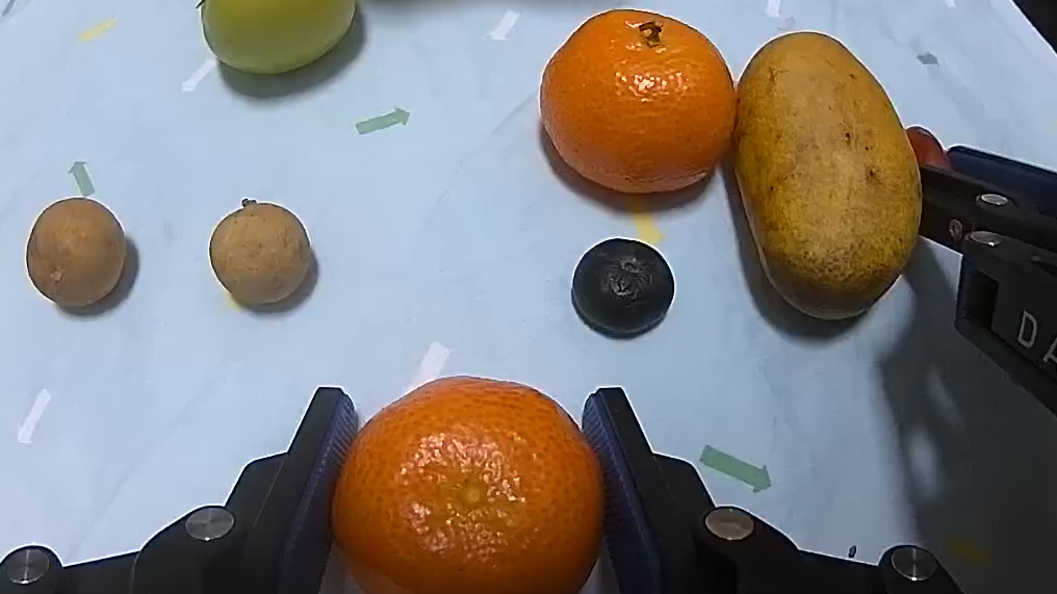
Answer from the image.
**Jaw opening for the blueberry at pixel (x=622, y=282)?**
Around 2.2 centimetres

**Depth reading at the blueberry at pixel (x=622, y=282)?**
Around 13.0 centimetres

